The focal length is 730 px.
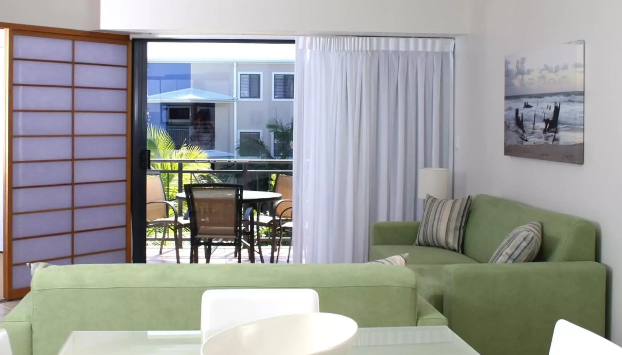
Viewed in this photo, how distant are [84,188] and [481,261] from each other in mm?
3154

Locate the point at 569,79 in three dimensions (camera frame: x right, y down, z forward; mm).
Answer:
(1437, -543, 4122)

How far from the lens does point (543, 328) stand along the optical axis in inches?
141

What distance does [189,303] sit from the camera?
2668 mm

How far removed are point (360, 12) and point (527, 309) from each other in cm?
303

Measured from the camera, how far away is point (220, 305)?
7.15 feet

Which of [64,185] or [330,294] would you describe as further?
[64,185]

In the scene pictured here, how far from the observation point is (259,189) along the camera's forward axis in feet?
24.1

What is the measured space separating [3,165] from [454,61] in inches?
145

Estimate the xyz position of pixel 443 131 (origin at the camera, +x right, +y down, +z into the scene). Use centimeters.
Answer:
(112, -39, 625)

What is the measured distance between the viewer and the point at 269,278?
2.67m

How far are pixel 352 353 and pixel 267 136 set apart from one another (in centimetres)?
562

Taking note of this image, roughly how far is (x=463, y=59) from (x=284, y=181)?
2.09 metres

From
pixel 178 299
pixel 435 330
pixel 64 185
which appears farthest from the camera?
pixel 64 185

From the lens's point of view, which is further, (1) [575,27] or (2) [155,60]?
(2) [155,60]

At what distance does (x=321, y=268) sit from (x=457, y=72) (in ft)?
12.4

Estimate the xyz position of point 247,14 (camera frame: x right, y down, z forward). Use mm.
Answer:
(-493, -1266, 5715)

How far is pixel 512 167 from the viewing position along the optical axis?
503cm

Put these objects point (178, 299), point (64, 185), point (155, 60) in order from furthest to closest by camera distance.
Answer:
point (155, 60)
point (64, 185)
point (178, 299)

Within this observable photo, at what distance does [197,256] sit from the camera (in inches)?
243

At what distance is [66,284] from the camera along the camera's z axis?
2638mm

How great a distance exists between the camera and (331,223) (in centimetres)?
619

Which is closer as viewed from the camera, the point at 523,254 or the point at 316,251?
the point at 523,254
